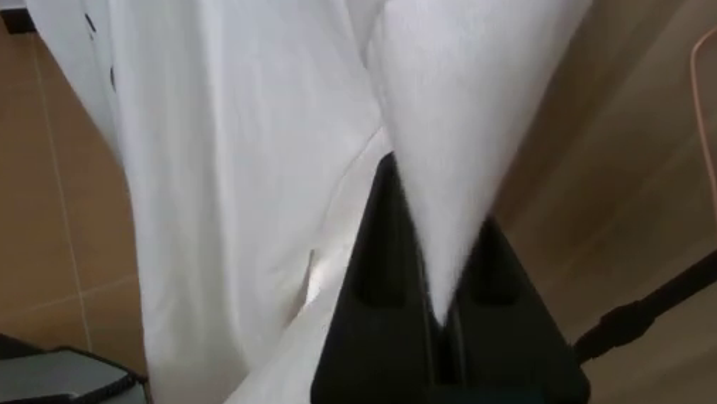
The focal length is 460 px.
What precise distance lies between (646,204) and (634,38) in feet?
0.782

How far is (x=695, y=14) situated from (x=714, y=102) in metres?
0.106

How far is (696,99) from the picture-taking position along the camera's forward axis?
0.511 meters

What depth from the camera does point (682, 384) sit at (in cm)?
69.6

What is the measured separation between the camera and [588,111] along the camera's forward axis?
637mm

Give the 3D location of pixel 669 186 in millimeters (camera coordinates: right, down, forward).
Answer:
(427, -21, 600)

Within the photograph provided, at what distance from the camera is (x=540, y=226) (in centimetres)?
79.3

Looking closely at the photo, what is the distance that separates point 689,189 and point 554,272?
1.141 feet

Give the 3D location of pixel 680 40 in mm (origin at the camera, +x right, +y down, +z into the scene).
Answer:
(372, -186, 496)

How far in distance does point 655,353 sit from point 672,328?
8.6 centimetres

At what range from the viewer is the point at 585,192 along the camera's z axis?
0.700 meters

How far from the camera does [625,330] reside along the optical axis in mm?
455

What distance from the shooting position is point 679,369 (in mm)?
705

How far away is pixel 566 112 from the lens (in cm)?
71.1

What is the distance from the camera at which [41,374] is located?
80.1 centimetres

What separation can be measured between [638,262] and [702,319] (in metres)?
0.111

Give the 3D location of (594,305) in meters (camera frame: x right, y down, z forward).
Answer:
(0.404, 0.177, 0.768)
